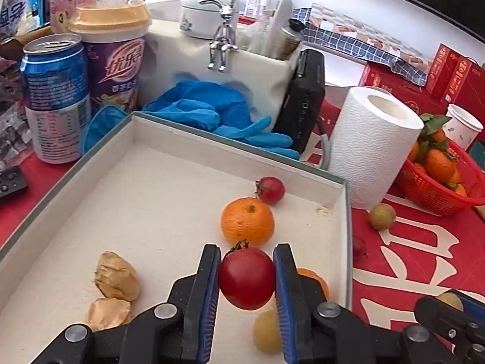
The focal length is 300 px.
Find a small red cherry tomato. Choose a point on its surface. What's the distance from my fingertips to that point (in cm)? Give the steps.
Where the fingertips would meet: pixel (244, 257), depth ≈ 13.1 cm
Small red cherry tomato: pixel (270, 189), depth ≈ 24.4 cm
Forward = object depth − fingertip depth = 24.4 − 13.1 = 11.3 cm
Right of the fingertips ≈ 2.1 cm
Down from the fingertips ≈ -2.7 cm
Straight-line distance = √(forward² + right² + down²) = √(11.3² + 2.1² + (-2.7)²) = 11.8 cm
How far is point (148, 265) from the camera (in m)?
0.188
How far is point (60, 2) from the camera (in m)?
0.227
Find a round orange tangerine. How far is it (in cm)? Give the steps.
Position in the image: (248, 220)
Opposite edges: (220, 220), (274, 223)
Apparent size = √((274 − 220)² + (223 − 220)²) = 54 px
True size ≈ 3.8 cm
Depth = focal length × true size / apparent size = 300 × 3.8 / 54 = 21.1 cm
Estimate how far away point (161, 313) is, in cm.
7.5
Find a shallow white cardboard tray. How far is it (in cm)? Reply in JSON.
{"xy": [342, 217], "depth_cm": 22.8}
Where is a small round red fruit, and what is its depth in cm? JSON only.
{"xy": [246, 278], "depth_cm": 10.3}
